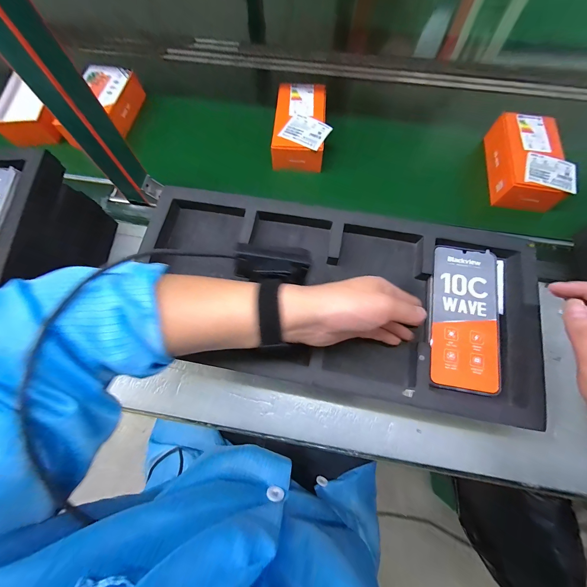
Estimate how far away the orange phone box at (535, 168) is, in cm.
50.6
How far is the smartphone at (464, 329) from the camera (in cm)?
30.9
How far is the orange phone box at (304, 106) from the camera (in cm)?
53.6
